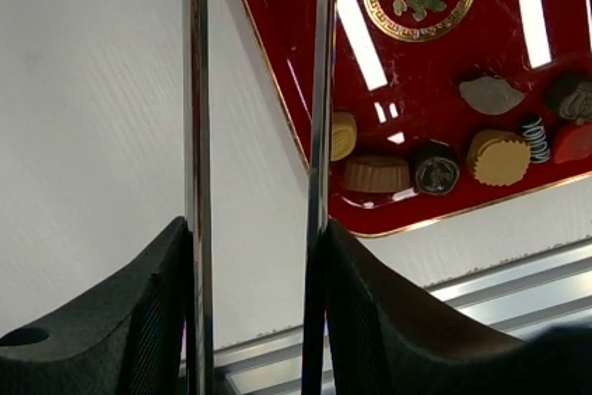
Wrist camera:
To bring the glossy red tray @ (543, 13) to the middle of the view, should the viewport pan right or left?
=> right
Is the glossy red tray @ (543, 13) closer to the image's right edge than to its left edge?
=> yes
